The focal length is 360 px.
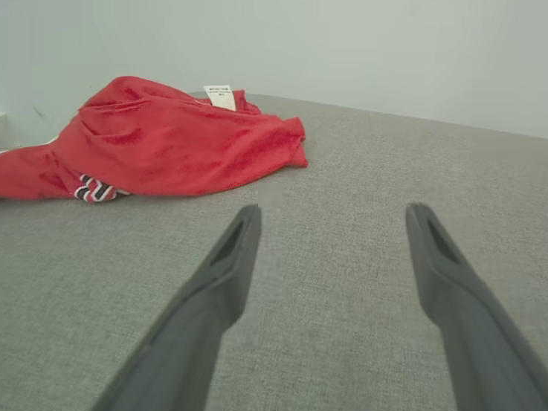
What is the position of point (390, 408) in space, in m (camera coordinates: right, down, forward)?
(0.058, 0.102, 0.172)

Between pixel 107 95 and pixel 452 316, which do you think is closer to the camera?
pixel 452 316

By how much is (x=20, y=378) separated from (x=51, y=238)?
101 millimetres

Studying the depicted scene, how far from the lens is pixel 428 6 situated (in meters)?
0.546

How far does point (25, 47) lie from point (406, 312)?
0.913m

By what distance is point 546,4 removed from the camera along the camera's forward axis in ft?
1.606

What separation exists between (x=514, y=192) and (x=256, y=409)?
27.2 centimetres

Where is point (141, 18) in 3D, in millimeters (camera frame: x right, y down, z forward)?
(-242, -346, 694)

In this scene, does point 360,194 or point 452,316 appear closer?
point 452,316

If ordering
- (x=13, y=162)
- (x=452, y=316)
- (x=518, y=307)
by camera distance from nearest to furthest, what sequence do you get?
(x=452, y=316) < (x=518, y=307) < (x=13, y=162)

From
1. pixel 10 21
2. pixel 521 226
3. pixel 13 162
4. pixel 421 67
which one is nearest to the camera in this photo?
pixel 521 226

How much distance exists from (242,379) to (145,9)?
2.301 ft

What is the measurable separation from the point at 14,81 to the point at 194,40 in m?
0.444

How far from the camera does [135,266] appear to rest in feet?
0.803

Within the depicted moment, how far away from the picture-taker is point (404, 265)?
23.2 cm

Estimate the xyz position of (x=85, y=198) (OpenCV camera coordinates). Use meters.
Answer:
(-0.141, -0.006, 0.292)

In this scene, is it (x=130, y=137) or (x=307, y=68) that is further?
(x=307, y=68)

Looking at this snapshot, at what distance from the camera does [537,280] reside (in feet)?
0.707

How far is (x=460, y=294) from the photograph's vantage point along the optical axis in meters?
0.071

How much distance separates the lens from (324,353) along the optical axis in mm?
195

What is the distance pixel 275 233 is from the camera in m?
0.261

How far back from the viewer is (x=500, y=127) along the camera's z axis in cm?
60.3

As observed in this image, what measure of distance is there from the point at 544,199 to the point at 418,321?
7.40 inches
